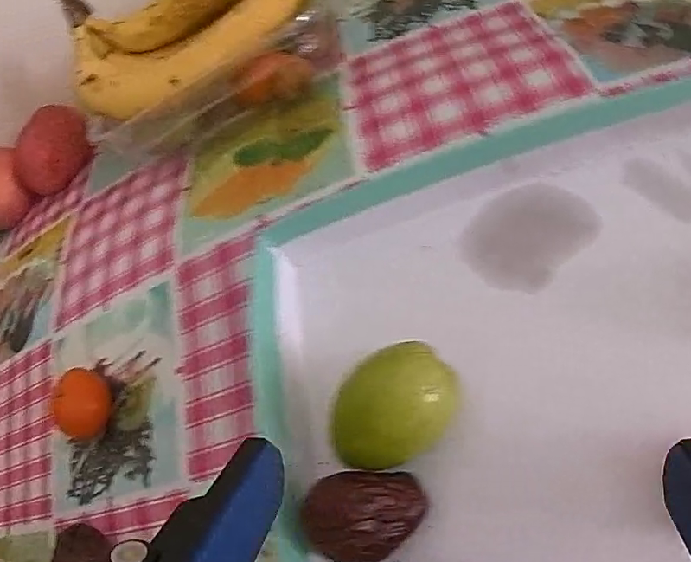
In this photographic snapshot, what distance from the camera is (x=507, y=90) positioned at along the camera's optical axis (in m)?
0.253

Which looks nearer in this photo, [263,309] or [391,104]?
[263,309]

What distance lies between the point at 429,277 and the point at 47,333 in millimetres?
281

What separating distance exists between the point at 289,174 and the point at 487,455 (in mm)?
185

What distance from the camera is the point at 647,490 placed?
148 millimetres

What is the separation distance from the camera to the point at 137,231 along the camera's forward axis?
335mm

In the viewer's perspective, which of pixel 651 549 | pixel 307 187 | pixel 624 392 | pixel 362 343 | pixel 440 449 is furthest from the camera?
pixel 307 187

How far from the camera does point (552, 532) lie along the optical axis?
156mm

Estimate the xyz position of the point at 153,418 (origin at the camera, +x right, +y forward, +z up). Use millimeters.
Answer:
(-104, 263, -70)

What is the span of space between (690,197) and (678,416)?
95 millimetres

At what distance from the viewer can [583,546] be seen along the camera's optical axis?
149 millimetres

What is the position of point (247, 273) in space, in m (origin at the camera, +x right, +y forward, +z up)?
(-0.051, 0.273, 0.004)

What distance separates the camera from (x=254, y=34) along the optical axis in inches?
11.76

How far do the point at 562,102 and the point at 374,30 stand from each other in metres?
0.169

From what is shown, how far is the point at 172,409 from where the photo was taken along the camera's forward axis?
259 mm

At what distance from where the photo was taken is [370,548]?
0.159 metres

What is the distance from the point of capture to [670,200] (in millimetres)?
190

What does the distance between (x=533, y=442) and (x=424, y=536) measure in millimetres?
53

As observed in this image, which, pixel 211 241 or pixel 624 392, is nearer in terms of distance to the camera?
pixel 624 392

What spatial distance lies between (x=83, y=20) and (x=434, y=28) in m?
0.252

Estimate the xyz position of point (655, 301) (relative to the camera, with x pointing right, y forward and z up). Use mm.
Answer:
(116, 175, -7)

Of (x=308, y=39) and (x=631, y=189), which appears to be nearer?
(x=631, y=189)

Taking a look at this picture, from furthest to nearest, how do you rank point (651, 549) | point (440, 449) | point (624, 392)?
point (440, 449)
point (624, 392)
point (651, 549)
